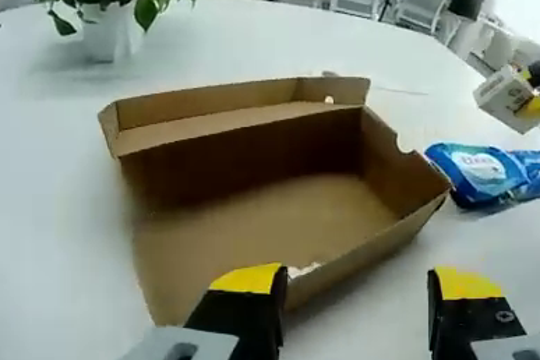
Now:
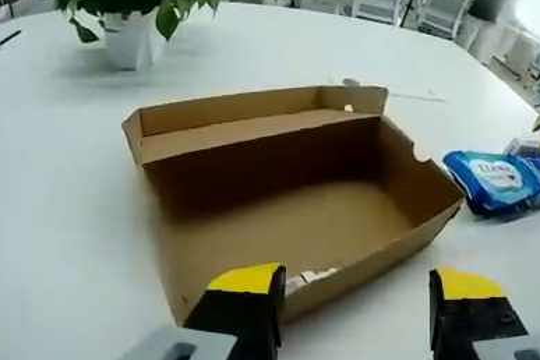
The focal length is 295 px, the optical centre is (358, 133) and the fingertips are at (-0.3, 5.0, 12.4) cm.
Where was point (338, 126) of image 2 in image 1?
[318, 117]
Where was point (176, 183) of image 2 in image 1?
[152, 176]
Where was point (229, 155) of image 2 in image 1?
[206, 147]
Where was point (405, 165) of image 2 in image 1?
[388, 156]
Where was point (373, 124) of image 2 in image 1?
[354, 115]
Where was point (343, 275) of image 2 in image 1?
[328, 270]
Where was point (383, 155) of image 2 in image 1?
[364, 147]
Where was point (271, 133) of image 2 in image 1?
[249, 124]
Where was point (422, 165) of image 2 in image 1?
[405, 156]
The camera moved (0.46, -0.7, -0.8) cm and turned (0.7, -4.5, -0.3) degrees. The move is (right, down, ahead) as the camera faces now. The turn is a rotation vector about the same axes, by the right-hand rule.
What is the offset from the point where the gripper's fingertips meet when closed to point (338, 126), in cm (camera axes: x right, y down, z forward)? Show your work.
Match in image 1: (318, 117)
Lens distortion: small
Corrected for the turn = (318, 117) rotated by (-0.7, 4.5, 0.3) degrees = (341, 121)
Disparity in y = 121 − 126 = -5 px, too small to triangulate
Depth ≈ 34.3 cm
Right of the camera = (x − centre x) × depth ÷ focal length = (338 − 358) × 34.3 ÷ 295 = -2.3 cm
Down from the camera = (y − centre y) × depth ÷ focal length = (126 − 133) × 34.3 ÷ 295 = -0.8 cm
From the fingertips = (right, down, depth) − fingertips = (-2.3, -0.8, 34.3) − (-0.3, 5.0, 12.4) = (-2.0, -5.8, 21.9) cm
If I closed now, would that point be between the fingertips? no
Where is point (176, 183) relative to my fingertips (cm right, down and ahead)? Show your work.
Match in image 1: (152, 176)
Lens distortion: too large to triangulate
Depth ≈ 24.2 cm
Right of the camera ≈ -17.5 cm
Down from the camera ≈ 4.8 cm
From the fingertips = (right, down, depth) − fingertips = (-17.5, 4.8, 24.2) − (-0.3, 5.0, 12.4) = (-17.2, -0.2, 11.8) cm
If I closed now, would that point be between the fingertips? no
